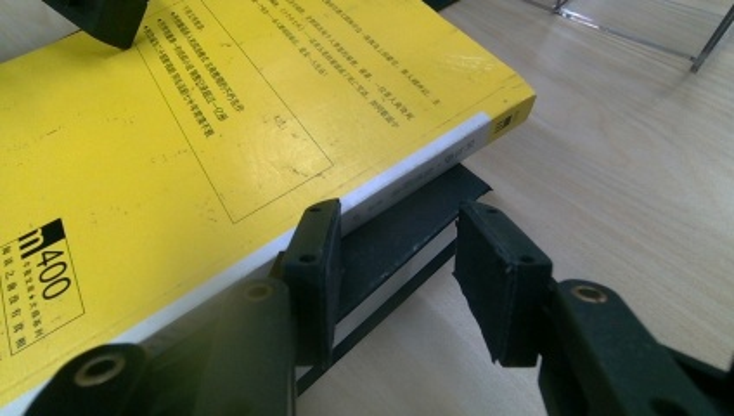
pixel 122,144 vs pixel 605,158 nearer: pixel 122,144
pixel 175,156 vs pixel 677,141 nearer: pixel 175,156
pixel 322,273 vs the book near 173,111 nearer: pixel 322,273
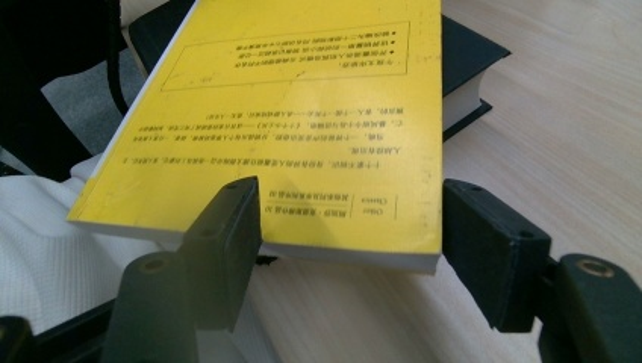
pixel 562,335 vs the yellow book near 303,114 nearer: pixel 562,335
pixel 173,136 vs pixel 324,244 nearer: pixel 324,244
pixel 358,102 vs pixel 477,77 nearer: pixel 358,102
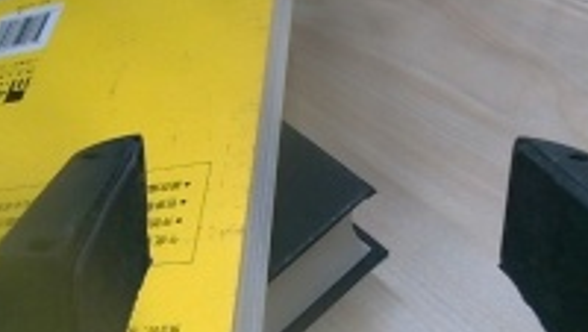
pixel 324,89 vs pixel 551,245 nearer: pixel 551,245
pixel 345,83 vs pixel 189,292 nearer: pixel 189,292
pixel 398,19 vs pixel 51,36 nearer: pixel 51,36
